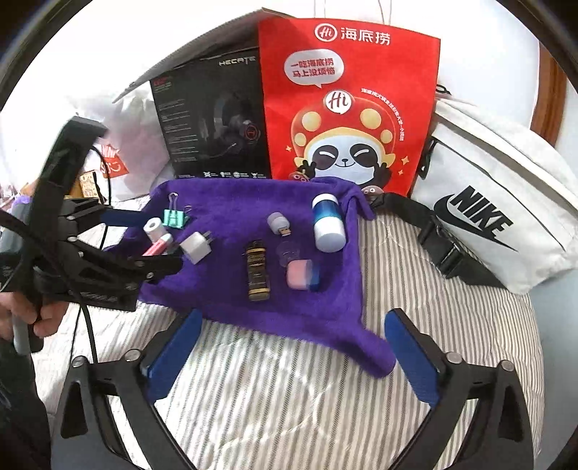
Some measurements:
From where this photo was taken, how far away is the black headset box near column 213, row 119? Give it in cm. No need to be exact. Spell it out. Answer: Thirty centimetres.
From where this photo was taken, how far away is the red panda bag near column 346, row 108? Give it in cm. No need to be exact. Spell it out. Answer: Twenty-four centimetres.
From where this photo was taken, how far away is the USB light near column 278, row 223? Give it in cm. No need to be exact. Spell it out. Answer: Twenty-eight centimetres.
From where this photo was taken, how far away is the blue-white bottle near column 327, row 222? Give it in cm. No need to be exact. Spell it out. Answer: Twenty-five centimetres.
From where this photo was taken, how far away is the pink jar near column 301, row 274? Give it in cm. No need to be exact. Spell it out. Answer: Twenty-three centimetres.
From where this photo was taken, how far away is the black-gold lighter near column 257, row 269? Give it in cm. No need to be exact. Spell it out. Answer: Twenty-four centimetres.
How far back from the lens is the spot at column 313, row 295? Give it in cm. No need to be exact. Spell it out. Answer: Twenty-three centimetres.
